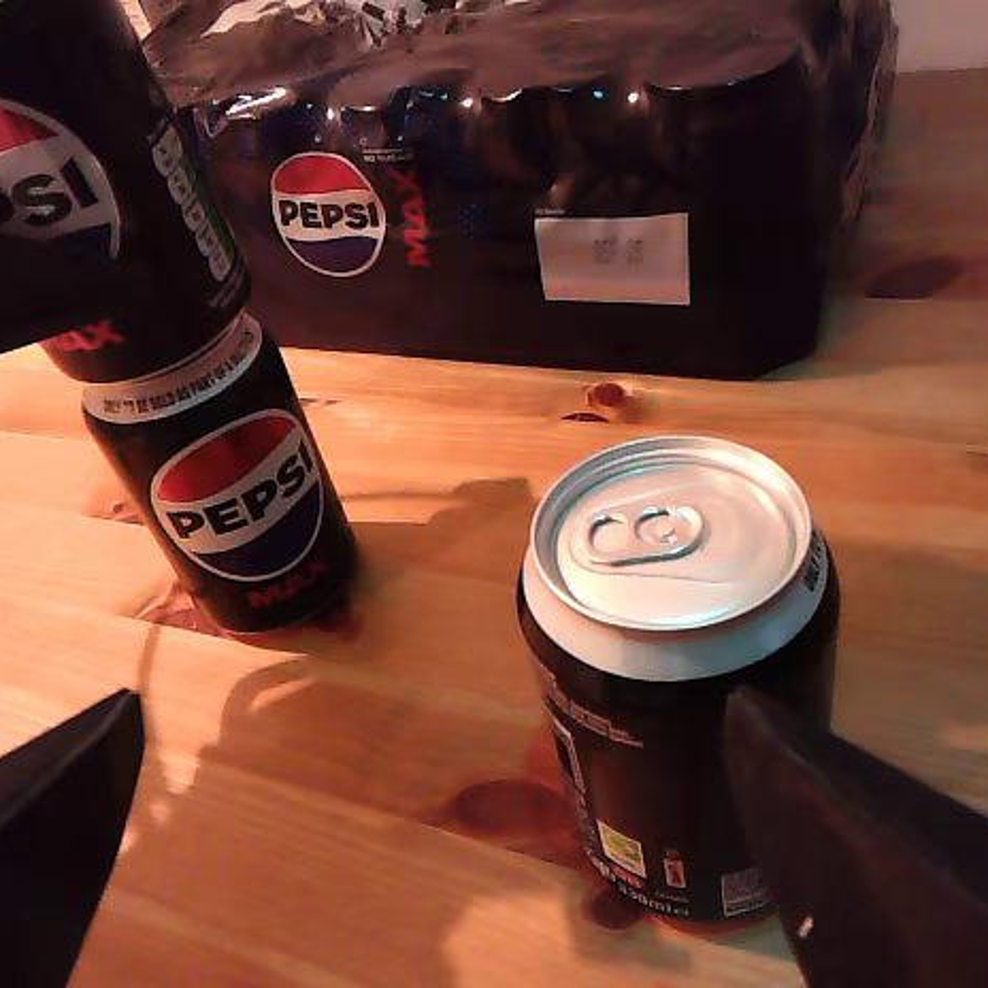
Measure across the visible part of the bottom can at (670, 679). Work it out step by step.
Real size: about 5.7 cm
Endpoints: (539, 679), (831, 679)
Size in the image = 831 - 539 = 292 px
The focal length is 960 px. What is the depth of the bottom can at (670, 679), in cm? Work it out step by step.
Distance = focal length * real size / size in the image = 960 * 5.7 / 292 = 18.7 cm
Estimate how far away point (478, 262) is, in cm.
40.7
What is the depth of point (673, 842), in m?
0.212
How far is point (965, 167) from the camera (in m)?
0.465
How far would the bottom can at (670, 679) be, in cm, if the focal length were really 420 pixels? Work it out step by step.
Distance = focal length * real size / size in the image = 420 * 5.7 / 292 = 8.2 cm
